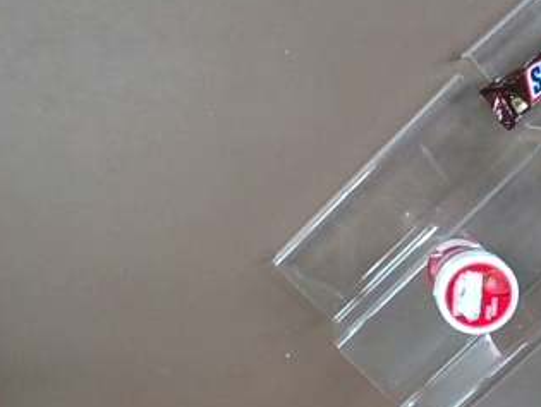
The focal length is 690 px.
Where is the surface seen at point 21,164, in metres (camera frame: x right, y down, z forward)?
(-0.213, -0.033, 0.624)

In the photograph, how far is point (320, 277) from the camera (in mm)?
598

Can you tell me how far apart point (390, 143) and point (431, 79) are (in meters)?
0.064

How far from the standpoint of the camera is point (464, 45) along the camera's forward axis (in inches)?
22.30

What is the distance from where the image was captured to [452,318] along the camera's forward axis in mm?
409

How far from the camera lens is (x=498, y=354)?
51.4cm

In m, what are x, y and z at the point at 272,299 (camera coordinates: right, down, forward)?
(0.002, 0.086, 0.607)

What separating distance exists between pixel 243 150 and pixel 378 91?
12.6 cm

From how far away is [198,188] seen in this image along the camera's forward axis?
605mm

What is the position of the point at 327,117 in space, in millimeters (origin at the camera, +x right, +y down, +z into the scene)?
(49, -73, 585)

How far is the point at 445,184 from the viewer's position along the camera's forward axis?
580 millimetres

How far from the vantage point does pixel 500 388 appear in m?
0.501

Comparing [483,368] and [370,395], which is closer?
[483,368]

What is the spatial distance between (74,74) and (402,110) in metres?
0.278

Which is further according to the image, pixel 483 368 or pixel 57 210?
pixel 57 210

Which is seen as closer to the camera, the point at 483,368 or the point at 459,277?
the point at 459,277

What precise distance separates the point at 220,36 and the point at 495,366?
1.153 ft

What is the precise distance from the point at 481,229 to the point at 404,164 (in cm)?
8.8

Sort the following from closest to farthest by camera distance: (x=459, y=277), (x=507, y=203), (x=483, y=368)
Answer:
(x=459, y=277), (x=483, y=368), (x=507, y=203)

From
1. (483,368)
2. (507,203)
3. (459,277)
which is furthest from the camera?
(507,203)

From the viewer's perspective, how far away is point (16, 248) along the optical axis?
0.632 meters

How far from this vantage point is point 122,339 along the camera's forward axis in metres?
0.627

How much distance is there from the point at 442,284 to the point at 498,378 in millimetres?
137
